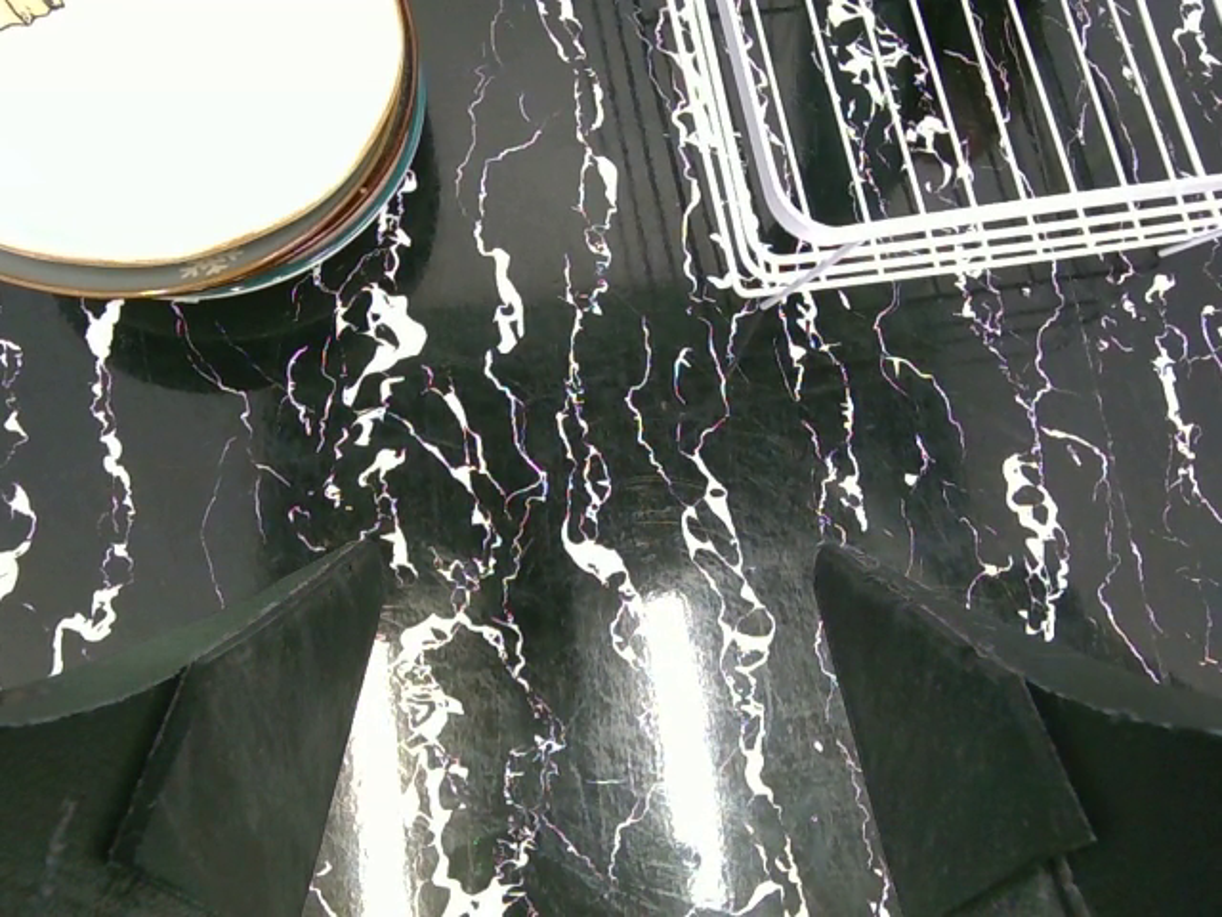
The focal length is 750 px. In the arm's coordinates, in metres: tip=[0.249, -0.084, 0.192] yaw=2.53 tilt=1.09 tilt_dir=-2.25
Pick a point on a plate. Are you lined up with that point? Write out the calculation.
Plate: at (180, 128)
Spot straight below the gripper: (552, 601)
Error right in the image ≈ -0.149 m
Error up in the image ≈ 0.171 m
Image right, in the arm's axes = (cos(yaw), sin(yaw)) = (cos(2.53), sin(2.53)) = (-0.819, 0.574)
Image up, in the arm's axes = (-sin(yaw), cos(yaw)) = (-0.574, -0.819)
Move = error right * image right + error up * image up = -0.149 * (-0.819, 0.574) + 0.171 * (-0.574, -0.819) = (0.024, -0.226) m
Goal = tip + move = (0.249, -0.084) + (0.024, -0.226) = (0.273, -0.310) m
Distance to move = sqrt(0.024^2 + (-0.226)^2) = 0.227 m
Lined up (within 0.02 m)? 0.227 >= 0.02, so no
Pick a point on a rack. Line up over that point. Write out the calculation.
Rack: at (875, 142)
Spot straight below the gripper: (552, 601)
Error right in the image ≈ 0.165 m
Error up in the image ≈ 0.243 m
Image right, in the arm's axes = (cos(yaw), sin(yaw)) = (cos(2.53), sin(2.53)) = (-0.819, 0.574)
Image up, in the arm's axes = (-sin(yaw), cos(yaw)) = (-0.574, -0.819)
Move = error right * image right + error up * image up = 0.165 * (-0.819, 0.574) + 0.243 * (-0.574, -0.819) = (-0.275, -0.104) m
Goal = tip + move = (0.249, -0.084) + (-0.275, -0.104) = (-0.026, -0.188) m
Distance to move = sqrt((-0.275)^2 + (-0.104)^2) = 0.294 m
Already lined up (within 0.02 m)? 0.294 >= 0.02, so no
